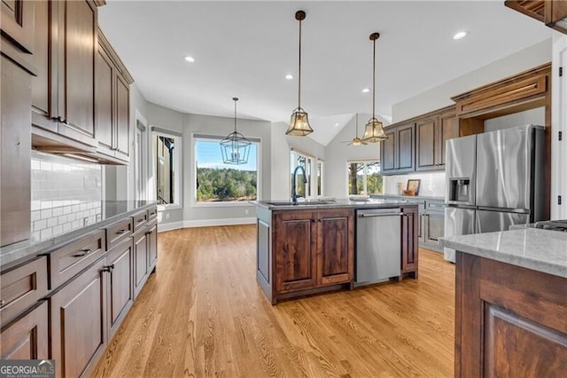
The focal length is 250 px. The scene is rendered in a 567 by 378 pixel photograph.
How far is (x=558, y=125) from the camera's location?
2471mm

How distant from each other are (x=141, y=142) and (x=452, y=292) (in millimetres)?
5722

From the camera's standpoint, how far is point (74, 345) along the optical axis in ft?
3.86

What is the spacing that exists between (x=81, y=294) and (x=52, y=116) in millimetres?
1020

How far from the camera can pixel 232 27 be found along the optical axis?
2.75m

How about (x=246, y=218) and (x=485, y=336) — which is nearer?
(x=485, y=336)

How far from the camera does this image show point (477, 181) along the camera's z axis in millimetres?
3168

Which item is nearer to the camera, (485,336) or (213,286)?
(485,336)

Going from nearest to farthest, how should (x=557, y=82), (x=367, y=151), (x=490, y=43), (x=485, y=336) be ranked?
(x=485, y=336) < (x=557, y=82) < (x=490, y=43) < (x=367, y=151)

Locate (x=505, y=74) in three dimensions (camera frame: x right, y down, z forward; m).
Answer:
(3.02, -1.55, 3.38)

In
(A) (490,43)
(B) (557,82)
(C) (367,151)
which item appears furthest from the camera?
(C) (367,151)

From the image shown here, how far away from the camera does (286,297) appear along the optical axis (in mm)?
2424

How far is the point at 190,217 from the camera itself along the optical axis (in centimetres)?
631

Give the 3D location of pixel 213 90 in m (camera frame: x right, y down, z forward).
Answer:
(-1.31, -1.85, 4.68)

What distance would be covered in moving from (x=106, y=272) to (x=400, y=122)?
5.28m

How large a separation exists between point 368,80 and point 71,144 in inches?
158

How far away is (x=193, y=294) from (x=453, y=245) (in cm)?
239

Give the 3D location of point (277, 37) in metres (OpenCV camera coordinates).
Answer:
(-0.07, -1.78, 2.92)

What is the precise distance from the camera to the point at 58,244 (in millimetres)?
1045

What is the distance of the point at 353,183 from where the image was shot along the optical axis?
31.1 ft

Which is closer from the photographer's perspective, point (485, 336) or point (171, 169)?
point (485, 336)

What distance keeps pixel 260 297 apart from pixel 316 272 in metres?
0.61

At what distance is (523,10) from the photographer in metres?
1.27
